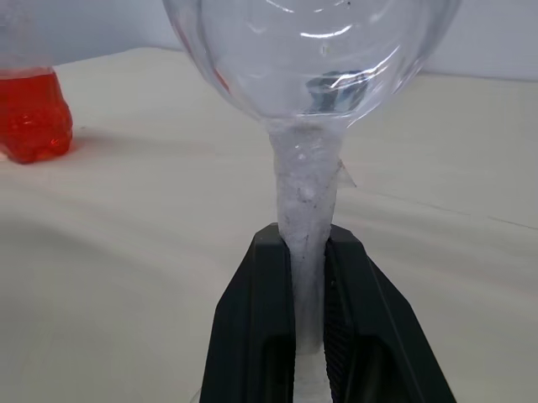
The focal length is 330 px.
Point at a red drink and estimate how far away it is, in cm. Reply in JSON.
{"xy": [33, 126], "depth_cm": 29.3}
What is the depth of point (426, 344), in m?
0.060
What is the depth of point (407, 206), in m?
0.235
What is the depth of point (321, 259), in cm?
7.7
